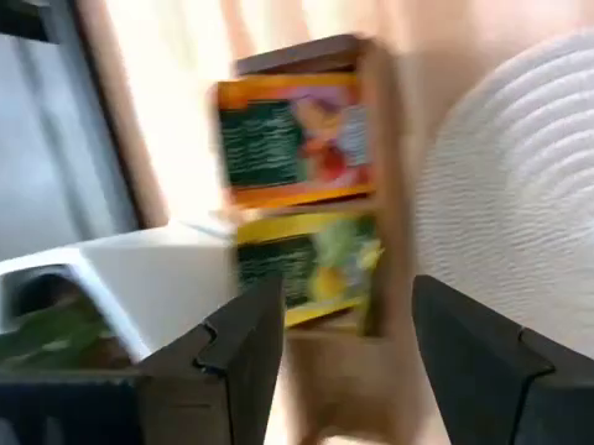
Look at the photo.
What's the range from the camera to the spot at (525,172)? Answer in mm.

205 millimetres.

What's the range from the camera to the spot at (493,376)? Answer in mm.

66 millimetres.

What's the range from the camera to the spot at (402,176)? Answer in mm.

236 millimetres.

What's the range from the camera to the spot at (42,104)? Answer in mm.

380 millimetres.

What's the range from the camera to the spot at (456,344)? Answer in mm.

79 millimetres.

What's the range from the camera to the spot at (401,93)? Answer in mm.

232 millimetres.

